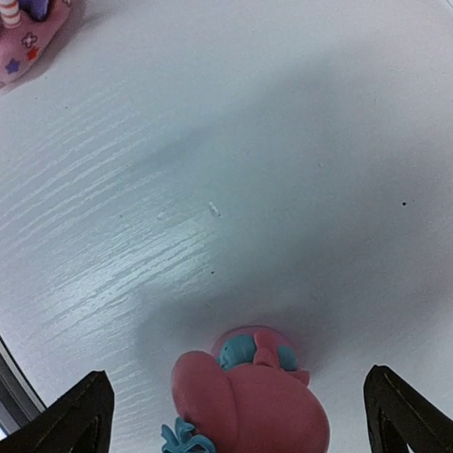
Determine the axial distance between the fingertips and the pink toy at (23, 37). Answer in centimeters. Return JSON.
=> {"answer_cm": 4}
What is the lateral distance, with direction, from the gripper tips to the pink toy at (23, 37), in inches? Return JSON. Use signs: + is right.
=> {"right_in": -3}
